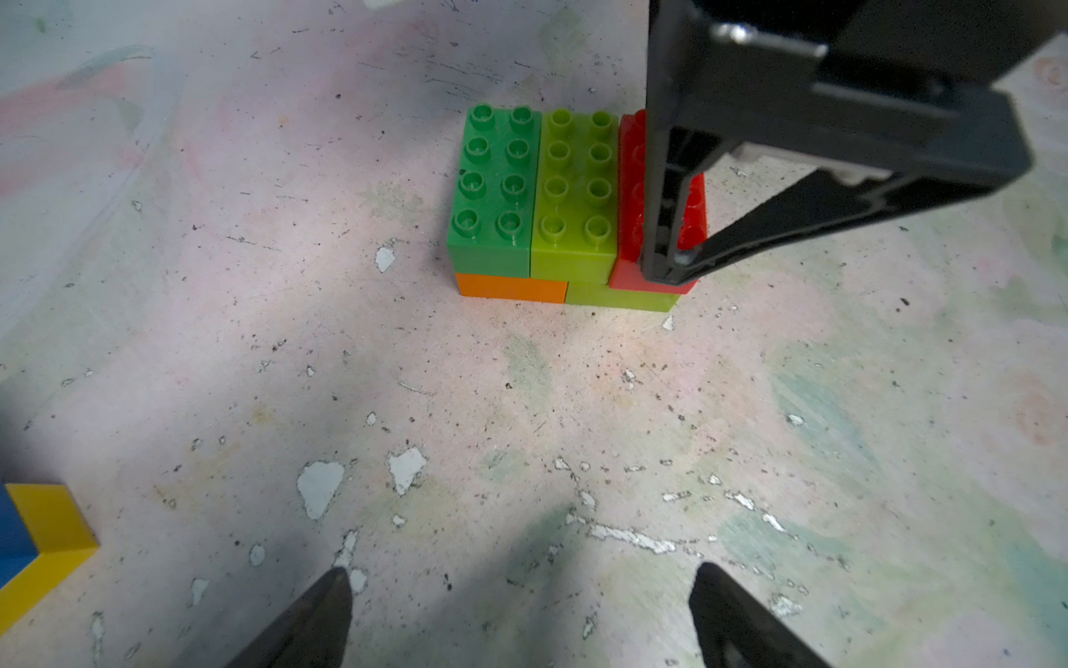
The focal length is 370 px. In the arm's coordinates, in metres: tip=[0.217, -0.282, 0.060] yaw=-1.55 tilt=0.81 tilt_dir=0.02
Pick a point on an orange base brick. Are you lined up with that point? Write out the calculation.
Orange base brick: pixel (476, 286)
Going straight down, the gripper lands at: (522, 546)
Gap right in the image ≈ -0.020 m
Gap up in the image ≈ 0.096 m
Image right, in the arm's axes = (cos(yaw), sin(yaw)) = (cos(-1.55), sin(-1.55)) = (0.021, -1.000)
Image up, in the arm's axes = (-sin(yaw), cos(yaw)) = (1.000, 0.021)
Move = gap right × image right + gap up × image up = -0.020 × (0.021, -1.000) + 0.096 × (1.000, 0.021) = (0.096, 0.022) m
Goal = tip + move = (0.217, -0.282) + (0.096, 0.022) = (0.313, -0.260) m
Length of the move = √(0.096² + 0.022²) = 0.098 m
Lined up (within 0.02 m)? 0.098 ≥ 0.02, so no
